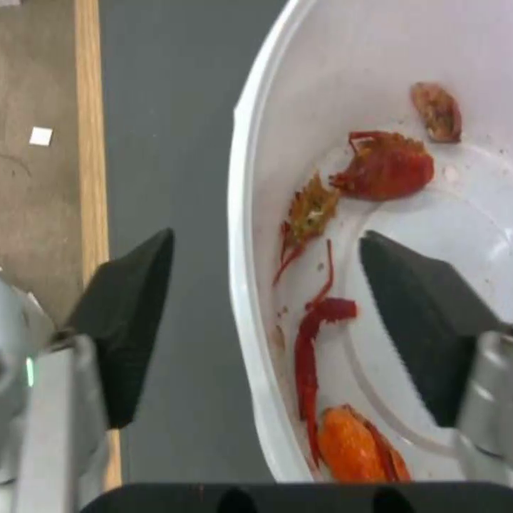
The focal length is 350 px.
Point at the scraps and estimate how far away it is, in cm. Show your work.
Pixel: (385, 165)
Endpoints: (350, 163), (434, 172)
Size in the image = √((434 - 350)² + (172 - 163)²) = 84 px
Physical size ≈ 4.6 cm
Depth = focal length · physical size / size in the image = 350 · 4.6 / 84 = 19.2 cm
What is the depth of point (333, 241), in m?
0.20
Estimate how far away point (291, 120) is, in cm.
16.9
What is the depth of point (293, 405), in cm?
17.9
